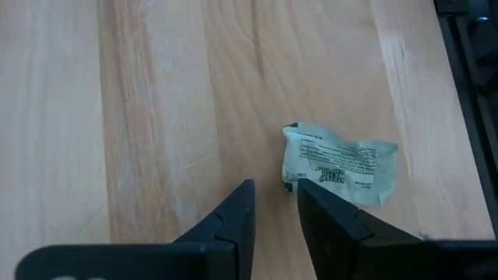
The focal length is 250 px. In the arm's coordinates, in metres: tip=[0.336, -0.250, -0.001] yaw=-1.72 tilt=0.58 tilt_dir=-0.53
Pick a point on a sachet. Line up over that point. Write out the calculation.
Sachet: pixel (289, 180)
Going straight down, the gripper lands at: (273, 186)
Gap right in the image: about 0.006 m
Gap up in the image: about 0.003 m
Image right, in the arm's axes = (cos(yaw), sin(yaw)) = (cos(-1.72), sin(-1.72)) = (-0.149, -0.989)
Image up, in the arm's axes = (-sin(yaw), cos(yaw)) = (0.989, -0.149)
Move = gap right * image right + gap up * image up = 0.006 * (-0.149, -0.989) + 0.003 * (0.989, -0.149) = (0.002, -0.006) m
New position = tip + move = (0.336, -0.250) + (0.002, -0.006) = (0.338, -0.256) m
Length of the move = sqrt(0.002^2 + (-0.006)^2) = 0.006 m
Lined up before the move (within 0.02 m)? 0.006 < 0.02, so yes
